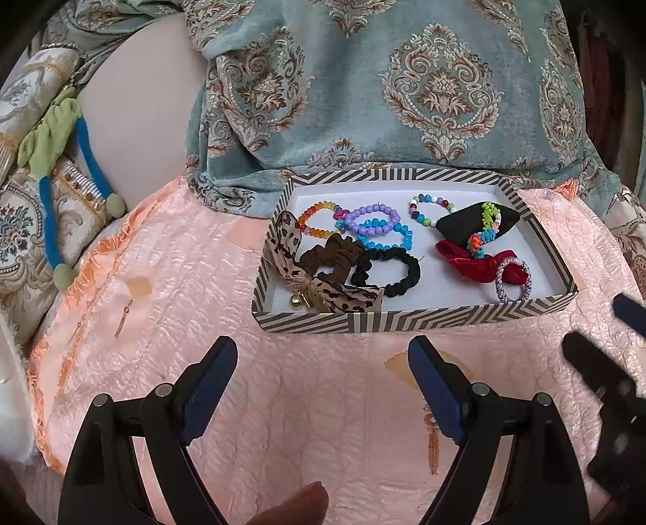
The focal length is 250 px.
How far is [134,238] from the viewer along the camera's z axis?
1.148 ft

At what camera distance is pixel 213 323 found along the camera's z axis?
0.224 meters

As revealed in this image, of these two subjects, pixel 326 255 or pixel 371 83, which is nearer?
pixel 326 255

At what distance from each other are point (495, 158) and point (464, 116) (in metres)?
0.090

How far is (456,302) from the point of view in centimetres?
21.2

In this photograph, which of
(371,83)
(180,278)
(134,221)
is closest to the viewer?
(180,278)

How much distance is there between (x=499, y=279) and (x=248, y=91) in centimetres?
45.0

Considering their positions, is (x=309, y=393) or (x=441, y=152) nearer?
(x=309, y=393)

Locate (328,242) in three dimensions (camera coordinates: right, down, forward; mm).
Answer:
(5, -31, 267)

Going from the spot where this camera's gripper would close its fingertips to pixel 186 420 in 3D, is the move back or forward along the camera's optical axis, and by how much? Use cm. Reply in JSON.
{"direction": "back", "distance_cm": 7.2}

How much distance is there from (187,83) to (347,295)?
1.699 ft

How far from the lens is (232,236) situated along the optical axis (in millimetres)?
316

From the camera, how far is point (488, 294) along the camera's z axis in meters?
0.210

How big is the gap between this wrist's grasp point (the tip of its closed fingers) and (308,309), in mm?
93

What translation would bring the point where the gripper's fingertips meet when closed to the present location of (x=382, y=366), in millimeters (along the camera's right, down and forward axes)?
(47, 42, 53)

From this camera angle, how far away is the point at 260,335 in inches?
8.36

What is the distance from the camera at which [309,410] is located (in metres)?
0.164

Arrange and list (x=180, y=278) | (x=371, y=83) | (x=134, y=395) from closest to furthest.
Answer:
(x=134, y=395)
(x=180, y=278)
(x=371, y=83)

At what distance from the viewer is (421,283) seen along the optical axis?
0.231 meters

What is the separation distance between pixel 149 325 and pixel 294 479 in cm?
23.2

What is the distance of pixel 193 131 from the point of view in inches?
14.06

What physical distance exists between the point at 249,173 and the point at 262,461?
42.1 centimetres

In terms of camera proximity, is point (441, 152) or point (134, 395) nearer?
point (134, 395)

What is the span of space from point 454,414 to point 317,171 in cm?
36.6

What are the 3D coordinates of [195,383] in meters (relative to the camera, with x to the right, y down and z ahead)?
(-0.044, 0.039, 0.071)

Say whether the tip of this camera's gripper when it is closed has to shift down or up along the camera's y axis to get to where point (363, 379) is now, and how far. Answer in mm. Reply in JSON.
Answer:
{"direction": "down", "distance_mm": 49}

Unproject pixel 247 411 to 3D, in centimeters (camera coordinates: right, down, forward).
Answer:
(-5.8, 10.9, 16.3)
